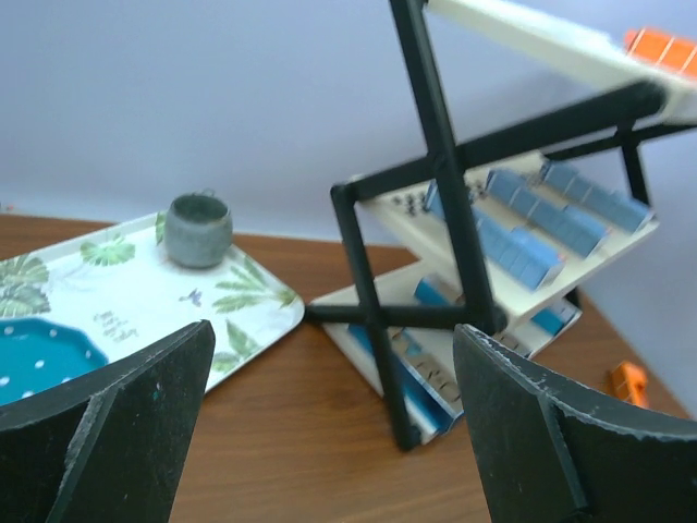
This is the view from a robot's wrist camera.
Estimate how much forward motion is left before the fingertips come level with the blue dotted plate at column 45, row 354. ~14.8 cm
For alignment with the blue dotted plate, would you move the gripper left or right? left
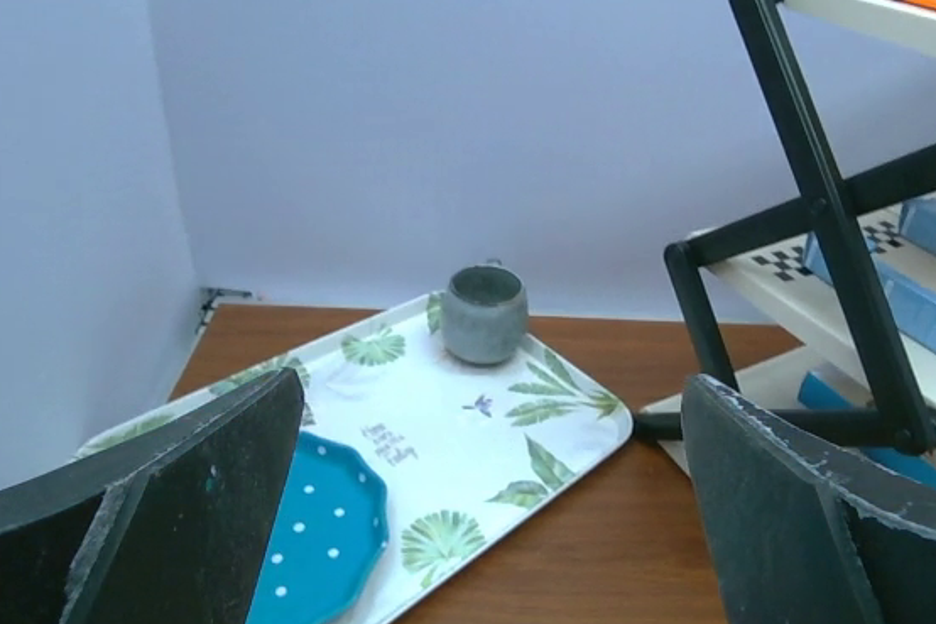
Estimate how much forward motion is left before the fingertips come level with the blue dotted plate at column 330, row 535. ~11.5 cm
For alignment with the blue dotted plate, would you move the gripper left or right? left
